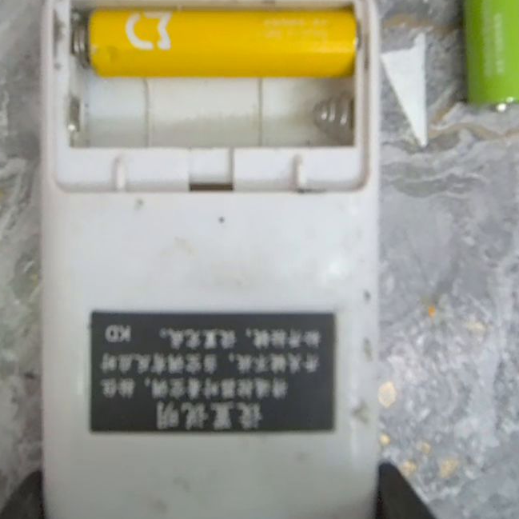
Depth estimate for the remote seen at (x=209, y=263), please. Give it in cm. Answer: Approx. 8.1 cm
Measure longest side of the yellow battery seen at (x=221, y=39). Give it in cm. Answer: Approx. 4.3 cm
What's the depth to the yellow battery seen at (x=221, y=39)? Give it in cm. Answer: Approx. 8.4 cm
